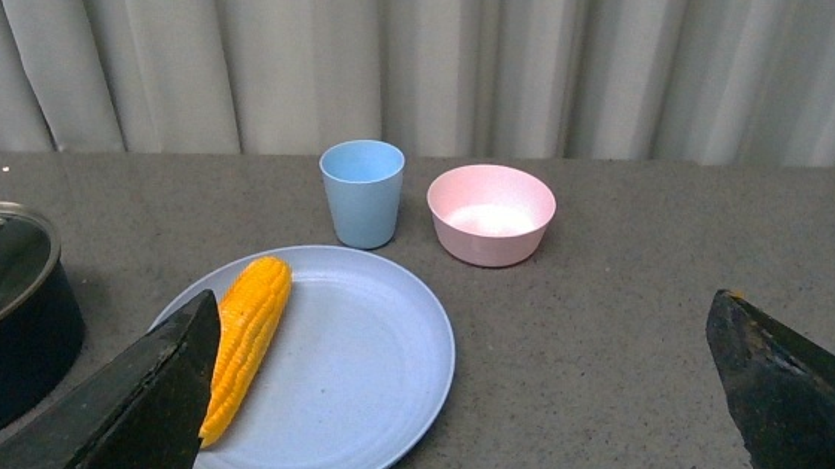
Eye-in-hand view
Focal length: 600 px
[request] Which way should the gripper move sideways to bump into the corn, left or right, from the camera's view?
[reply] left
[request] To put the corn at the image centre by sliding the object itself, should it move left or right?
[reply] right
